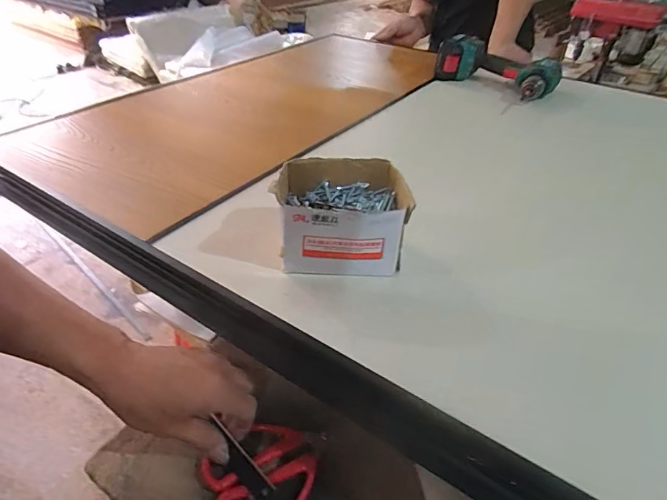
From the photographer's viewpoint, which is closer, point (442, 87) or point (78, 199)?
point (78, 199)

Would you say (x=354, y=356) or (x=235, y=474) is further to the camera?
(x=235, y=474)

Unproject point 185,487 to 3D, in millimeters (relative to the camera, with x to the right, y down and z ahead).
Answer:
(-133, 214, 396)

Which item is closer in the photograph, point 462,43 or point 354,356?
point 354,356

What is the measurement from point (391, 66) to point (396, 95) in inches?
9.04

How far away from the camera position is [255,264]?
448 mm

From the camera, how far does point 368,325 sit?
38.9 cm

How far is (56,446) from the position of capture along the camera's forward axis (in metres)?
1.283

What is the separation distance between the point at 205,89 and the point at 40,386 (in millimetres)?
1199

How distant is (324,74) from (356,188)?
58.4cm

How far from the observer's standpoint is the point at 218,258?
454 mm

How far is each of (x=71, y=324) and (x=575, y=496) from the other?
1.262 ft

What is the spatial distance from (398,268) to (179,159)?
1.195 ft

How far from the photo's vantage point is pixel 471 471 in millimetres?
339

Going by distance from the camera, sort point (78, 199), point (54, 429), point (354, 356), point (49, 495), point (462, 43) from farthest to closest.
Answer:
point (54, 429), point (49, 495), point (462, 43), point (78, 199), point (354, 356)

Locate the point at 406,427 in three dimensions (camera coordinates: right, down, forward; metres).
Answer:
(0.057, 0.139, 0.354)

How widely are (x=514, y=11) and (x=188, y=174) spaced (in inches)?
43.84

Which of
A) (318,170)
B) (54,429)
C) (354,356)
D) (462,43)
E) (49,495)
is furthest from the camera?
(54,429)

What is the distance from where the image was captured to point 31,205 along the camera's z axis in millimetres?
591

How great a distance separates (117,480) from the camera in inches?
15.48

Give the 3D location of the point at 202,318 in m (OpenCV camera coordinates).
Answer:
(-0.136, 0.071, 0.460)

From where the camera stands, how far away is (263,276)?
0.434 metres

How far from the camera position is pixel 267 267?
1.455ft
